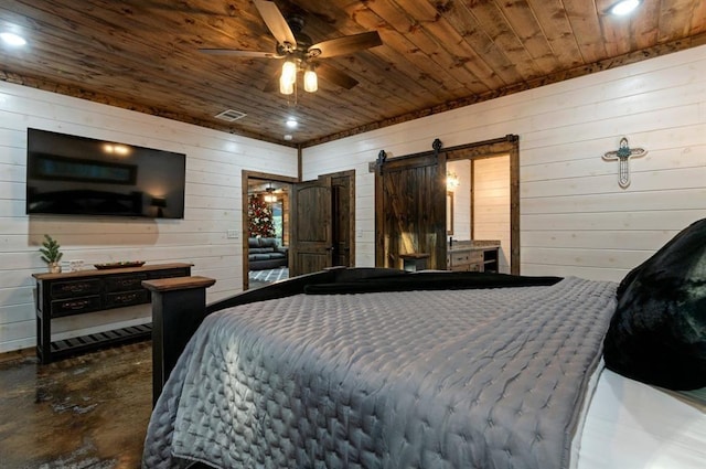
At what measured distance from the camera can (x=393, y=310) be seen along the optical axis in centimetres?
143

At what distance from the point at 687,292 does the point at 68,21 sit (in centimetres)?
361

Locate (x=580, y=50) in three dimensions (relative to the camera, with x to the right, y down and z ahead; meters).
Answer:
(1.91, -1.54, 2.89)

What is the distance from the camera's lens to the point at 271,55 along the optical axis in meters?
2.44

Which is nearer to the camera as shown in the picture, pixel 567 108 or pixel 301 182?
pixel 567 108

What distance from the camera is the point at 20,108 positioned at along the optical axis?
3.30m

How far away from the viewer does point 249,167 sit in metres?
5.10

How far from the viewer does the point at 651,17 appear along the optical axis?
96.1 inches

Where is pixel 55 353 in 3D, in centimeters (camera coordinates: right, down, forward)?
(-272, 109, 316)

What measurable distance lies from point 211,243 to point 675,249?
4.69m

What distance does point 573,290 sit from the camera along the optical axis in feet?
5.74

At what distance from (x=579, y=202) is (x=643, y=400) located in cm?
300

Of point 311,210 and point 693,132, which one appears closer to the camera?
point 693,132

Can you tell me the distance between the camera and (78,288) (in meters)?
3.25

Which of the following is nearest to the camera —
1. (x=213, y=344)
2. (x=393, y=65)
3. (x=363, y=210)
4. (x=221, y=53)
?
(x=213, y=344)

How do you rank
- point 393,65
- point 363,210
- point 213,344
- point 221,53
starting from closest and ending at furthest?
point 213,344, point 221,53, point 393,65, point 363,210

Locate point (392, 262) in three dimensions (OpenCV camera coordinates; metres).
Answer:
(0.53, 0.37, 4.64)

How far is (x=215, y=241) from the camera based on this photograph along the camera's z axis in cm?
473

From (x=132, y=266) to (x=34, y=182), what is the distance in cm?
115

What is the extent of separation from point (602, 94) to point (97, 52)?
4372 millimetres

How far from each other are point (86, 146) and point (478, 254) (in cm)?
507

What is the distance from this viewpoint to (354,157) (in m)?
5.05

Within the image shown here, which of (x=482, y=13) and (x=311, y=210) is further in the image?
(x=311, y=210)
